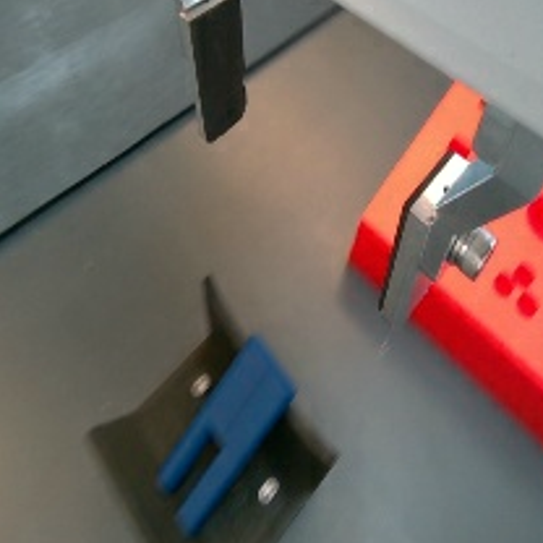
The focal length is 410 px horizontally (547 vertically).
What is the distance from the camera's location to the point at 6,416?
0.981 ft

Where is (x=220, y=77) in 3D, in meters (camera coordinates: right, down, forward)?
(-0.021, -0.060, 0.167)

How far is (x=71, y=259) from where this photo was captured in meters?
0.352

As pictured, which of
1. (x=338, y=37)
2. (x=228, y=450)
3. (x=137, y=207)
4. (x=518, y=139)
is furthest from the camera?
(x=338, y=37)

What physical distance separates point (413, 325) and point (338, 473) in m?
0.119

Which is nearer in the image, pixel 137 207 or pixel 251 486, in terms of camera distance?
pixel 251 486

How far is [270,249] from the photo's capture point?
370 mm

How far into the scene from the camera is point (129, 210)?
0.375 m

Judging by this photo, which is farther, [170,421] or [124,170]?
[124,170]

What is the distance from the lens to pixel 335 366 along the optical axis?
13.02 inches

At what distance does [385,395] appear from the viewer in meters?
0.324

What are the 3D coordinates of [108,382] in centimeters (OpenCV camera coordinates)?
(-12.5, 6.4, 31.4)

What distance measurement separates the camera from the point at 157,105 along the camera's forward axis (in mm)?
405

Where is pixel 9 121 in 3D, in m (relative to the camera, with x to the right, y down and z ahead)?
(-0.220, -0.094, 0.345)

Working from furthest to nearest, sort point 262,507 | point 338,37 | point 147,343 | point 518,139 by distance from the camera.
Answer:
1. point 338,37
2. point 147,343
3. point 262,507
4. point 518,139

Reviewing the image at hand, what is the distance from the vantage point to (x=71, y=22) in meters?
0.363

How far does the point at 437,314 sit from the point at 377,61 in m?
0.266

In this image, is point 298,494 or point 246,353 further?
point 298,494

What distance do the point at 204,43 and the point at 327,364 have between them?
22.6 cm

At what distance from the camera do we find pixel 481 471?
0.306m

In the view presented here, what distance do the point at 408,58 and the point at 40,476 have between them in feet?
1.610

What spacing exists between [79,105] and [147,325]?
16.6cm

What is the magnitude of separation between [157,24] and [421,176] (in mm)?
273
